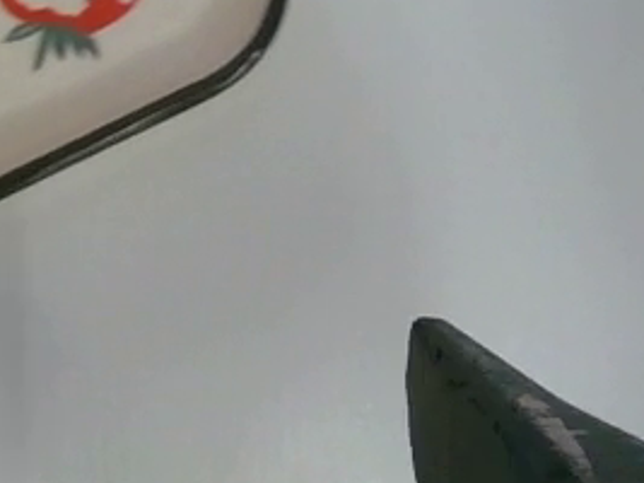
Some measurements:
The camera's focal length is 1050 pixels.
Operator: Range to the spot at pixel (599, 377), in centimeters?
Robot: ~34.0 cm
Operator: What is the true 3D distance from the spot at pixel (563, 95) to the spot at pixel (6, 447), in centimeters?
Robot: ~20.6 cm
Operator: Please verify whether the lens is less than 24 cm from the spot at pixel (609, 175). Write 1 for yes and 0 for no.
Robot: 0
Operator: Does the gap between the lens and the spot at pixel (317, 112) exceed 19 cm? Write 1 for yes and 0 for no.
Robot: 1
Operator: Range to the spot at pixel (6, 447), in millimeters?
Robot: ~282 mm
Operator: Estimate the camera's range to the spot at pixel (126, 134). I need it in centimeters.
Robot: ~28.7 cm
